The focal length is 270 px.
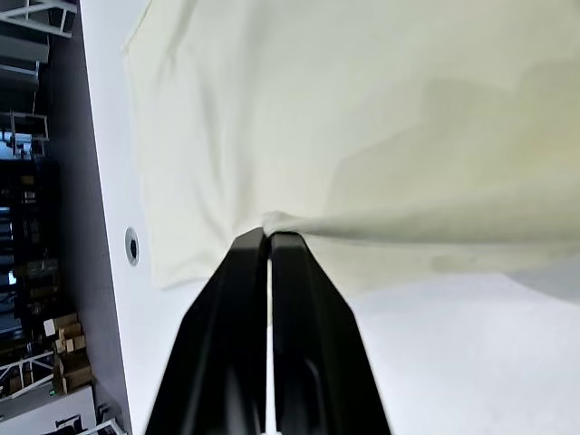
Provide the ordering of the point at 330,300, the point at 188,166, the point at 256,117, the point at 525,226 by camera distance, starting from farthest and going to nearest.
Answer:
the point at 188,166 → the point at 256,117 → the point at 525,226 → the point at 330,300

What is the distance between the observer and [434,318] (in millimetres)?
123

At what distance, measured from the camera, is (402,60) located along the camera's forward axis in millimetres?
119

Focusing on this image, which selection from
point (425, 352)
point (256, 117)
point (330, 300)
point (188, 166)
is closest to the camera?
point (330, 300)

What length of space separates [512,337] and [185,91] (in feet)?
0.959

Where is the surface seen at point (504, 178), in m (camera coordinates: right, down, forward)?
(0.077, -0.018, 0.098)

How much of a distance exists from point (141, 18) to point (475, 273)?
417mm

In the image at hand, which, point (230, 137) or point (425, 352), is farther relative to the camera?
point (230, 137)

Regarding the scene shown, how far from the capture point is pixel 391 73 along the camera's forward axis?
12.3 centimetres

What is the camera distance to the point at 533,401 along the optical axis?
0.100 meters

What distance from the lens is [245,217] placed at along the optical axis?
20.5 cm

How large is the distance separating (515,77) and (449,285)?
79mm

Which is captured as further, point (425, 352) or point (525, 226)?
point (425, 352)

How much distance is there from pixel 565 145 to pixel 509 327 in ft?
0.217

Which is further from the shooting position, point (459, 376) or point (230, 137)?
point (230, 137)

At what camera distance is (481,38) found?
0.328 feet

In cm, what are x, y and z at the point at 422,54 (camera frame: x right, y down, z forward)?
(5.6, -7.2, 11.4)

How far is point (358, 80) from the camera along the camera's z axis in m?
0.135

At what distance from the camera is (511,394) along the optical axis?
105 mm

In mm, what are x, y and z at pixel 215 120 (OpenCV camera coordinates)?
(-60, -89, 225)

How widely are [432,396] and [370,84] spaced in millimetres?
150

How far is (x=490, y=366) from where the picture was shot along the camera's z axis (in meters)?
0.109
